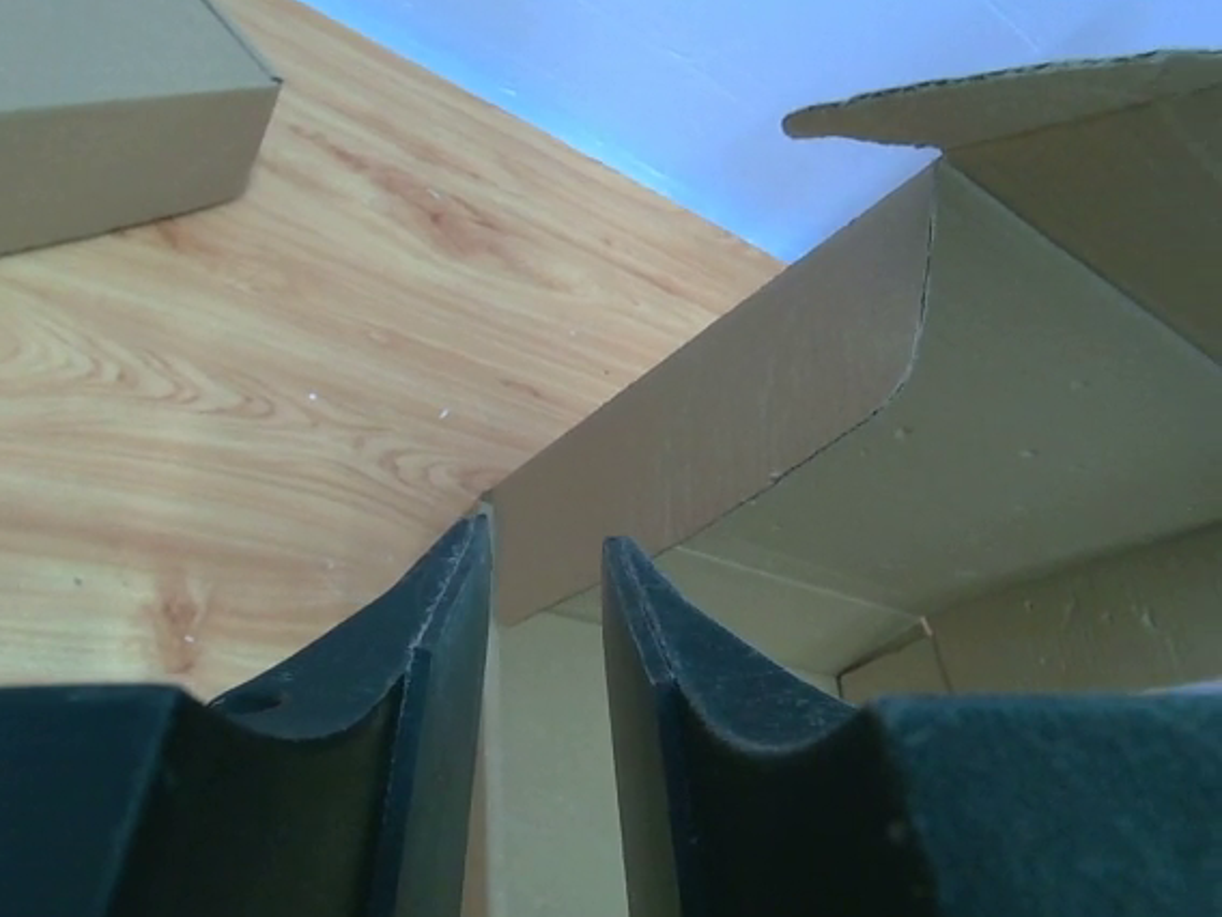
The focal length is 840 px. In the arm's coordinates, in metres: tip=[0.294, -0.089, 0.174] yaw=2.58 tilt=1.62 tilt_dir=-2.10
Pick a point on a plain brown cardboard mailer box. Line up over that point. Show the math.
Plain brown cardboard mailer box: pixel (52, 89)
Where the gripper would land: (239, 812)
Gap right in the picture ≈ -0.142 m
Gap up in the picture ≈ 0.185 m
Picture right, in the arm's axes = (cos(yaw), sin(yaw)) = (cos(2.58), sin(2.58)) = (-0.846, 0.533)
Picture up, in the arm's axes = (-sin(yaw), cos(yaw)) = (-0.533, -0.846)
Move = gap right × picture right + gap up × picture up = -0.142 × (-0.846, 0.533) + 0.185 × (-0.533, -0.846) = (0.022, -0.232) m
Goal = tip + move = (0.294, -0.089) + (0.022, -0.232) = (0.316, -0.321) m
Length of the move = √(0.022² + (-0.232)²) = 0.233 m
Lined up before moving (within 0.02 m)? 0.233 ≥ 0.02, so no
